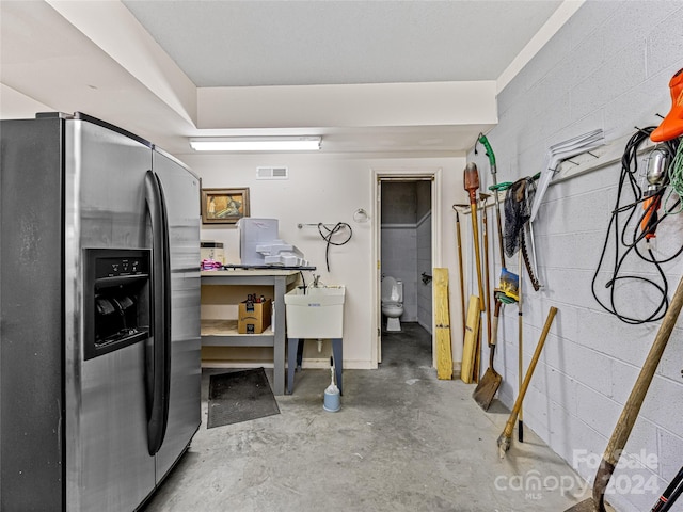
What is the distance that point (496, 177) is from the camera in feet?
8.22

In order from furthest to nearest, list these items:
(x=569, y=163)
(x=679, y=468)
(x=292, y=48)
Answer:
(x=292, y=48) > (x=569, y=163) > (x=679, y=468)

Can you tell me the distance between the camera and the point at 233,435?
6.50 feet

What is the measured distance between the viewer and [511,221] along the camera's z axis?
2.01 meters

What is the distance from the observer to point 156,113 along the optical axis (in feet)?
7.36

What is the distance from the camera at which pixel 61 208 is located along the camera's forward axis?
966 mm

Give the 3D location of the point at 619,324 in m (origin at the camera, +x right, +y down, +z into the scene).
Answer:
(1.29, 0.32, 1.37)

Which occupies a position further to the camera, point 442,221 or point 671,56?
point 442,221

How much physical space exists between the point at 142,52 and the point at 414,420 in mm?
3079

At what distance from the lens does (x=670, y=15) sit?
115cm

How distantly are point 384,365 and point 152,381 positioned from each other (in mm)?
2481

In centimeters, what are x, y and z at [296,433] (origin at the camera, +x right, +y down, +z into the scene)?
(-31, 121, 200)

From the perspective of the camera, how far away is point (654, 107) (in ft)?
3.98

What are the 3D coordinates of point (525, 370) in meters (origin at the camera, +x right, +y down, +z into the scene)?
(1.31, 0.82, 2.10)

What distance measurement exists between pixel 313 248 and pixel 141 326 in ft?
6.94

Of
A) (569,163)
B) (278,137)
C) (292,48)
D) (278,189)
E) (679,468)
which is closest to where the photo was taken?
(679,468)

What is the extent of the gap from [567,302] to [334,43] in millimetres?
2215

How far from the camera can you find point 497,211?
7.34 feet

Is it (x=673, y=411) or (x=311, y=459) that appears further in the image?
(x=311, y=459)

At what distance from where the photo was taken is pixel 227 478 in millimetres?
1600

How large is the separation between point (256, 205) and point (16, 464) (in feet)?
8.51

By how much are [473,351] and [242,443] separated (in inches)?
82.3

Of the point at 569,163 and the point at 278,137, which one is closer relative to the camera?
the point at 569,163
